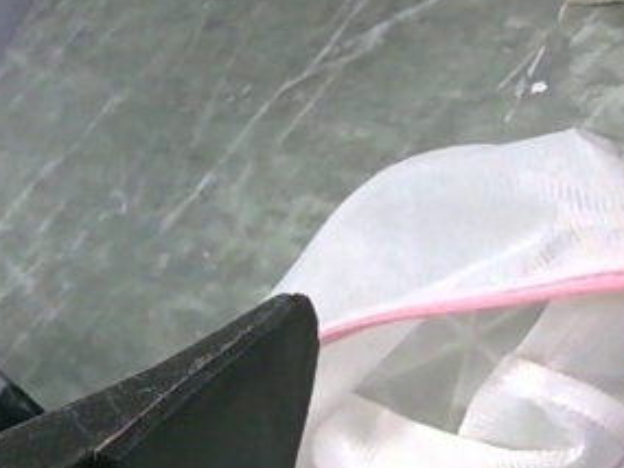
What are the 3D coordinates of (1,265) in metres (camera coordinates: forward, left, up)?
(0.679, 0.193, -0.019)

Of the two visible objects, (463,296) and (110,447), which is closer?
(110,447)

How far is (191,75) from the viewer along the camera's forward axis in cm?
61.6

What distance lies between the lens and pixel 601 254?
278 mm

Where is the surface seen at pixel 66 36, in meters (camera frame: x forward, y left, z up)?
(0.751, 0.172, 0.146)

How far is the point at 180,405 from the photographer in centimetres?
10.4

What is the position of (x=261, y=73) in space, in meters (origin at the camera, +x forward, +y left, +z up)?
(0.570, 0.027, 0.093)

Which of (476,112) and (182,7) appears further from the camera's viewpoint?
(182,7)

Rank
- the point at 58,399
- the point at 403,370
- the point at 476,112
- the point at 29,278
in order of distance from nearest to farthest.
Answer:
the point at 403,370 < the point at 476,112 < the point at 58,399 < the point at 29,278

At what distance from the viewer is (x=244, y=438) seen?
0.398 feet

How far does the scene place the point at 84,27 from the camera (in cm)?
73.5

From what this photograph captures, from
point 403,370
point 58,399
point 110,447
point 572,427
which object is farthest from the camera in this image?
point 58,399

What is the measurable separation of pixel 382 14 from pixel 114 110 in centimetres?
22.0

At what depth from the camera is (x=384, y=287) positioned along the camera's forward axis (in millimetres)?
345

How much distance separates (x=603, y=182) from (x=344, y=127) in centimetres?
22.4

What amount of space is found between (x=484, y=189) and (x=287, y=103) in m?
0.223

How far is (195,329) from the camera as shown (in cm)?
51.9

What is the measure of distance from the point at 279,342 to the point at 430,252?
220 millimetres

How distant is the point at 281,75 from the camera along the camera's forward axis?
1.822 ft

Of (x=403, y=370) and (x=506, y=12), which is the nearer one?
(x=403, y=370)

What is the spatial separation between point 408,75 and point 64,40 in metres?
0.350

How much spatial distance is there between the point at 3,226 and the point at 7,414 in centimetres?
15.5

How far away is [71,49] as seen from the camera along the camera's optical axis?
73.6cm
